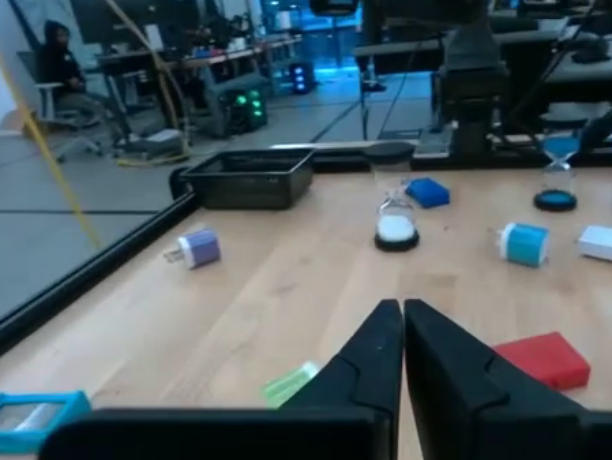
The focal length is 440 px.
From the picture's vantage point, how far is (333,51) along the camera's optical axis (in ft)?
16.682

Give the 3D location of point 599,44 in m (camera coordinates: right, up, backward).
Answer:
(0.634, 0.403, -0.889)

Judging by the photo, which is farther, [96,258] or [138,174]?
[138,174]

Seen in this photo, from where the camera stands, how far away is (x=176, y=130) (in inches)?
167.96

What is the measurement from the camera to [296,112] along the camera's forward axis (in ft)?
16.535

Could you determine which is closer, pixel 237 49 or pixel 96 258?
pixel 96 258

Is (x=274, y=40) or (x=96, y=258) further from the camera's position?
(x=274, y=40)

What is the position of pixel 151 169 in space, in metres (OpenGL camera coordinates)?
(-1.283, 0.504, -3.898)

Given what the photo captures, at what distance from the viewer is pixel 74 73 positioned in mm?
4083

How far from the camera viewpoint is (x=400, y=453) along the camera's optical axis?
22.8cm

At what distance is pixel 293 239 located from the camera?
0.489 m

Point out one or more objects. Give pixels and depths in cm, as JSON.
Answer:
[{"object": "red block", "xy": [544, 358], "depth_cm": 24.8}]

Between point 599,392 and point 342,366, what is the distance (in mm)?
246

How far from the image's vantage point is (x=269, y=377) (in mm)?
301

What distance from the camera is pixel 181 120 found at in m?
4.548

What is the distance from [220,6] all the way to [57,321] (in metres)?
4.716

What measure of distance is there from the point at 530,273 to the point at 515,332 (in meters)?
0.081

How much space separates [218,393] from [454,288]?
0.199 metres
